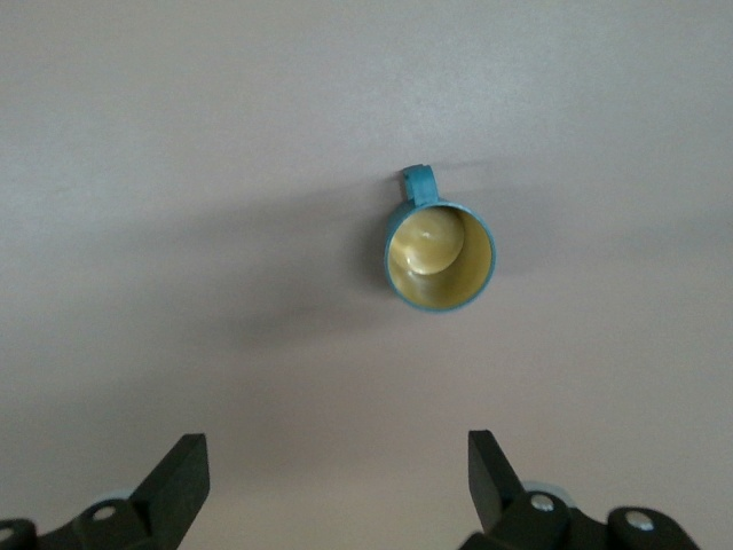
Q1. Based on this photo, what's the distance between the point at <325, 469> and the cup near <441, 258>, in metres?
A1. 0.266m

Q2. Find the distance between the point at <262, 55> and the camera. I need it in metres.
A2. 0.373m

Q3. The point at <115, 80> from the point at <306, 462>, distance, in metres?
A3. 0.416m

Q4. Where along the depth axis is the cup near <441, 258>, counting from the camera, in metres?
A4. 0.414m

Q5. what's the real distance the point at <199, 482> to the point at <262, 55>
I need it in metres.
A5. 0.345m

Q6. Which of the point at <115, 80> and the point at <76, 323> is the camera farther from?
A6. the point at <76, 323>

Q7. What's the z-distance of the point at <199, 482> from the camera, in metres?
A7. 0.143m

